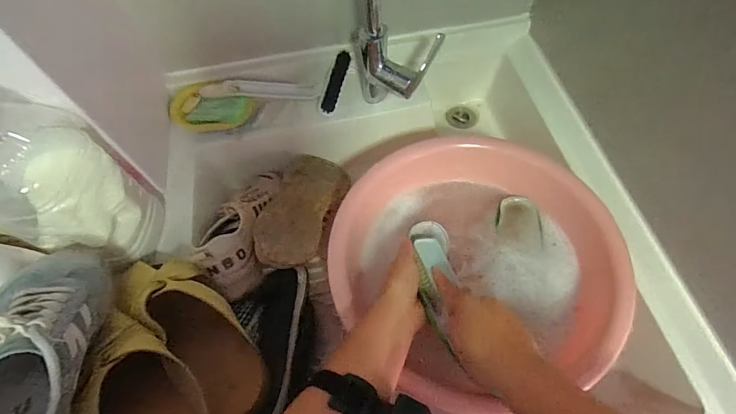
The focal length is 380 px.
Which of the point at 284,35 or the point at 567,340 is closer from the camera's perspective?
the point at 567,340

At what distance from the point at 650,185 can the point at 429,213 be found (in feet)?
0.988

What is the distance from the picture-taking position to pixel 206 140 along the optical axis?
0.643 m

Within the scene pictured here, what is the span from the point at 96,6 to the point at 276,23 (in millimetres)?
357

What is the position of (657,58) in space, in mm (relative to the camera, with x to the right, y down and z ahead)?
(368, -190, 482)

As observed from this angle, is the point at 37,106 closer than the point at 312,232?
Yes

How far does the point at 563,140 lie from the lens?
23.52 inches

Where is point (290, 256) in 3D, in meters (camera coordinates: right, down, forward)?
(-0.100, 0.063, 0.488)

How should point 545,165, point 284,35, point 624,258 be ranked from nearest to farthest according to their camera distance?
point 624,258
point 545,165
point 284,35

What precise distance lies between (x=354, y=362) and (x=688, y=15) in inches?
21.28

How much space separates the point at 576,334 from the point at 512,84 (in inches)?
17.21

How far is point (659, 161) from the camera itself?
49.7 centimetres

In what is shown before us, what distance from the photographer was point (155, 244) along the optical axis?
530 millimetres

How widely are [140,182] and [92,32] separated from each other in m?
0.220

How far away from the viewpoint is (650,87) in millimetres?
496

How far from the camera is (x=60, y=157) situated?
404 millimetres

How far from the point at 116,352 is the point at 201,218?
26.1cm

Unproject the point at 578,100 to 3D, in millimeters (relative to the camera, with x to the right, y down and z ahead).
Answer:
(337, -170, 607)

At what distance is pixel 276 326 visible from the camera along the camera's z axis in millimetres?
449

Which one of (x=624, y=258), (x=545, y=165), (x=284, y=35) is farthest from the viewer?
(x=284, y=35)

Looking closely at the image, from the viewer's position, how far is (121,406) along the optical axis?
43.1cm

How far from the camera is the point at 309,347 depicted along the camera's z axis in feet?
1.479

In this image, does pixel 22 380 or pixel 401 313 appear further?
pixel 401 313
